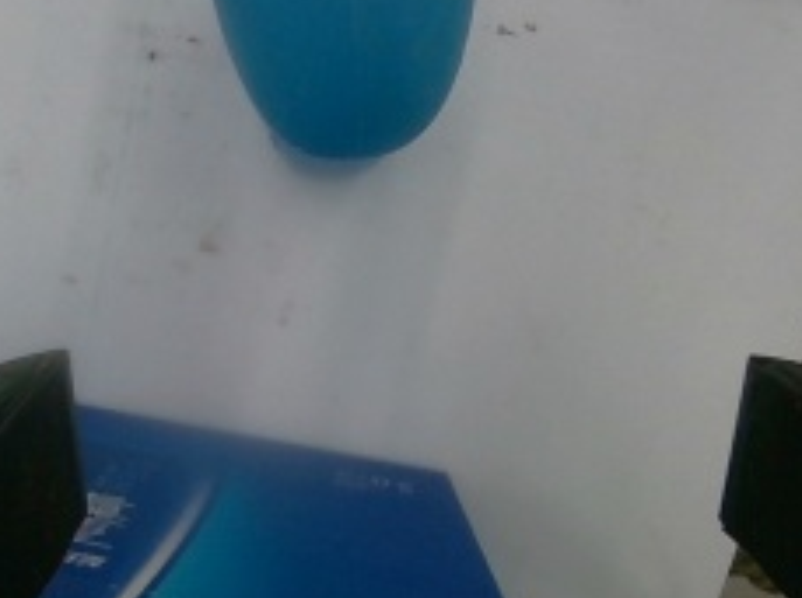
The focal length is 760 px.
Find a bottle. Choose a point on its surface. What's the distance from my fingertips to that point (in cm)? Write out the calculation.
Where the fingertips would meet: pixel (390, 387), depth ≈ 11.4 cm
Bottle: pixel (337, 22), depth ≈ 13.4 cm
Ahead = object depth - fingertip depth = 13.4 - 11.4 = 2.0 cm
Right of the fingertips ≈ -0.7 cm
Down from the fingertips ≈ -6.3 cm
Total distance = √(ahead² + right² + down²) = √(2.0² + (-0.7)² + (-6.3)²) = 6.6 cm
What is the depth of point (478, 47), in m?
0.302
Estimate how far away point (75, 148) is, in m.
0.304
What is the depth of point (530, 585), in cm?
34.5
